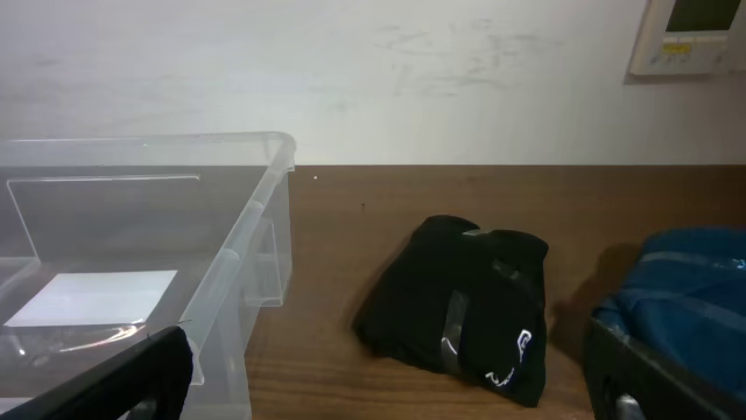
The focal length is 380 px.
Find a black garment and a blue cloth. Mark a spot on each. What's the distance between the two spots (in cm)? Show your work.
Black garment: pixel (467, 263), depth ≈ 31.1 cm
Blue cloth: pixel (677, 305), depth ≈ 26.5 cm
Gap across the image ≈ 14.0 cm
Depth gap = 31.1 - 26.5 = 4.6 cm
Total distance = sqrt(gap across the image^2 + depth gap^2) = sqrt(14.0^2 + 4.6^2) = 14.7 cm
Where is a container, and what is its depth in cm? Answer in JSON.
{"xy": [146, 219], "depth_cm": 38.9}
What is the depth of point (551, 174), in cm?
59.3
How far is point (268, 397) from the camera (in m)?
0.27
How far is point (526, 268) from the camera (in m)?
0.32
